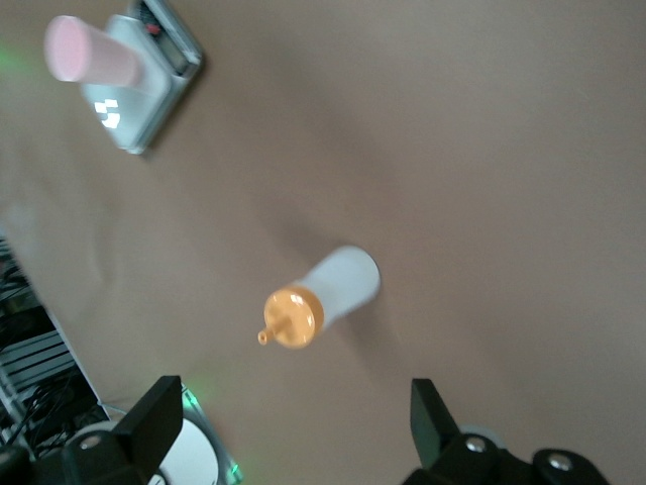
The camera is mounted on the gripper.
> Any bottle in view?
yes
> What's the spatial distance between point [84, 461] and point [287, 336], in inches? Round it. Digits only.
10
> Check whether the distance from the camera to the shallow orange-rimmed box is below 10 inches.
shallow orange-rimmed box not visible
